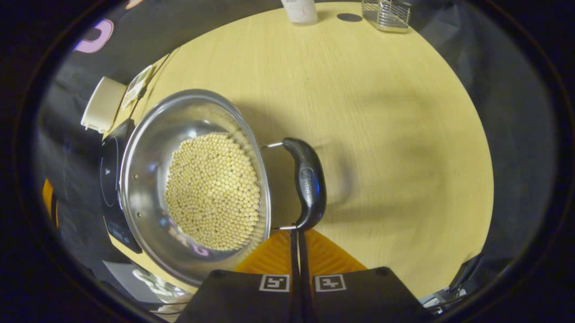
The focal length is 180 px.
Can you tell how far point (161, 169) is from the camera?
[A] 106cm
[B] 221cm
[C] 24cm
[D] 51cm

[C]

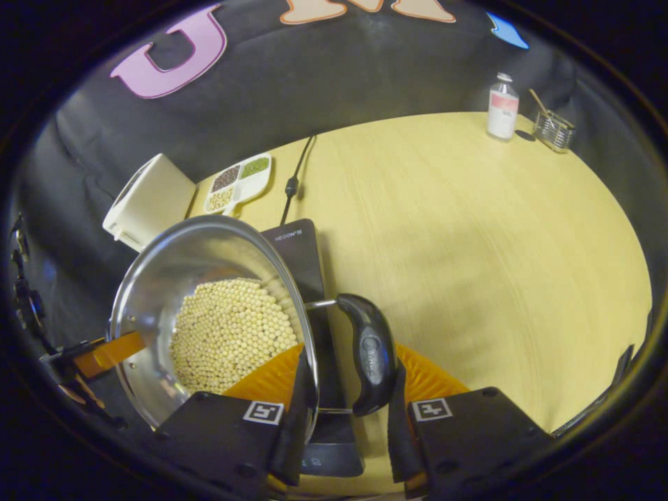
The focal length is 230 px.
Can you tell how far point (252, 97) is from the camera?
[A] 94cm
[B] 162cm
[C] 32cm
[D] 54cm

[C]

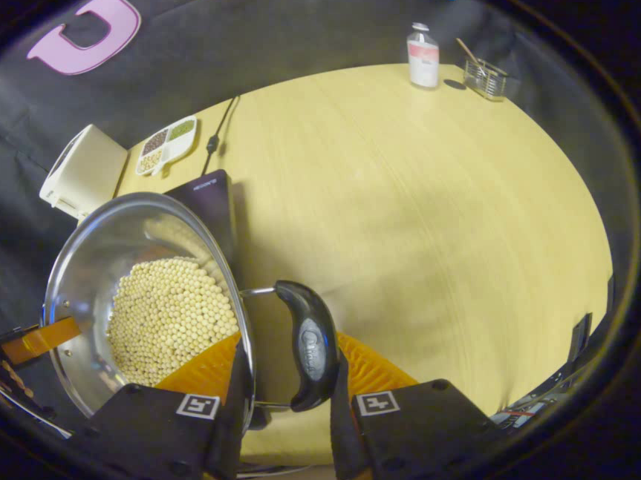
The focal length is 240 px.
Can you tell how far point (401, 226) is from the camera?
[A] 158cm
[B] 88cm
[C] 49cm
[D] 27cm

[D]

